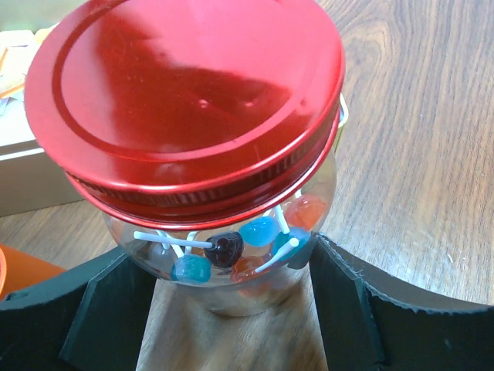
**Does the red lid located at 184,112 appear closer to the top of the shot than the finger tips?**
Yes.

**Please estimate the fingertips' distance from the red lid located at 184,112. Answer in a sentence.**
The red lid located at 184,112 sits 103 mm from the gripper's fingertips.

